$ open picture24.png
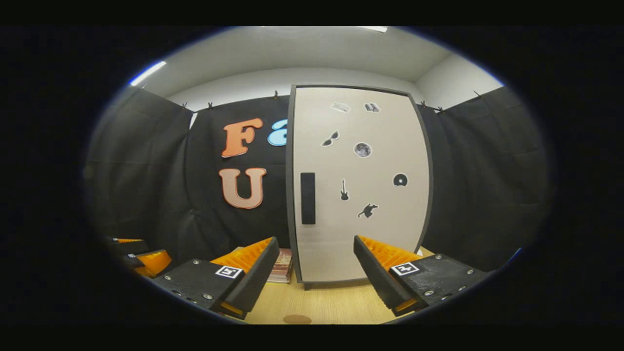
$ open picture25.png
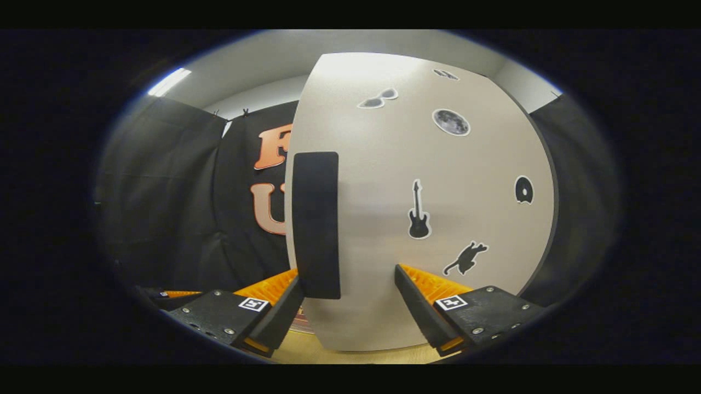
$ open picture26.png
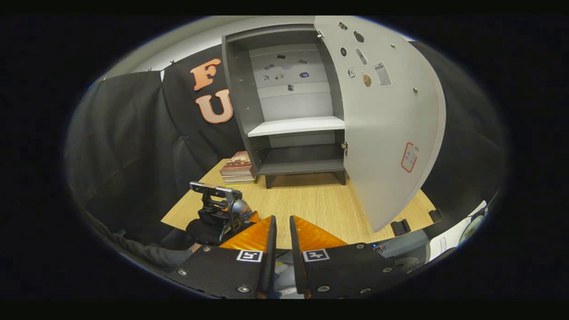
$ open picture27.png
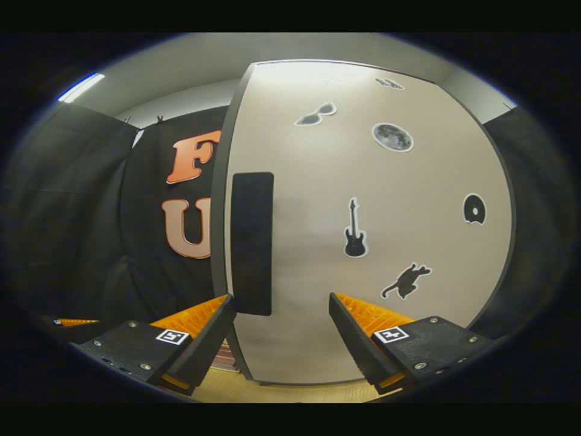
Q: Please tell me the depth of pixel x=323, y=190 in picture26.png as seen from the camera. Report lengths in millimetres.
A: 629
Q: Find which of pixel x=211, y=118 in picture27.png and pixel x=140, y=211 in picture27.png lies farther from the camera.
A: pixel x=211, y=118 in picture27.png
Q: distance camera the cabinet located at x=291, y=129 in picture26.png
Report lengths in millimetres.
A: 538
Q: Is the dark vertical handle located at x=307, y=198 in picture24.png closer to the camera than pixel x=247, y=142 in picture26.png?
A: yes
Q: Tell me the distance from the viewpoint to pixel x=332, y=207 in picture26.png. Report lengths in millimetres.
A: 523
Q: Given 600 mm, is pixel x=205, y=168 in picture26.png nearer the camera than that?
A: no
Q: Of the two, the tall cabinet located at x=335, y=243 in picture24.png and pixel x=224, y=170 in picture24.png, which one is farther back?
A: pixel x=224, y=170 in picture24.png
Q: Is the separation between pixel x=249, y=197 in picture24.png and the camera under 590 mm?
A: no
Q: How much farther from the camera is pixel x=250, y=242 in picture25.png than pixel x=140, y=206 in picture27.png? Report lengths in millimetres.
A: 141
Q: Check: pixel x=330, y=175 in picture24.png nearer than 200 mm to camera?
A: no
